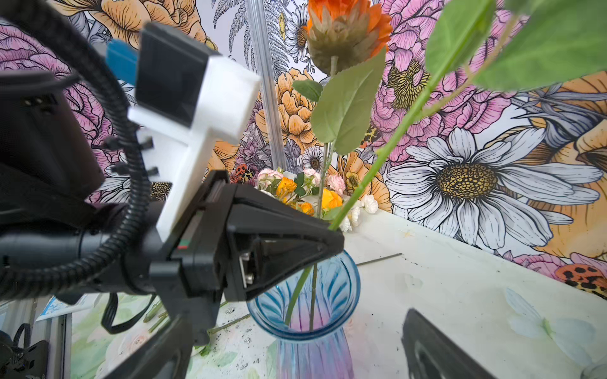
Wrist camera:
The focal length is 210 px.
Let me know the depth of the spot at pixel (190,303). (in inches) 4 inches.
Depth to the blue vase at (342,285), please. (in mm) 198 millimetres.
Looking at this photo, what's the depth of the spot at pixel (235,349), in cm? 36 centimetres.
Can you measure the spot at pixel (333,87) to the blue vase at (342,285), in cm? 17 centimetres.
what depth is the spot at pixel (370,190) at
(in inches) 26 inches.
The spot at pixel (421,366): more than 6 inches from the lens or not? No.
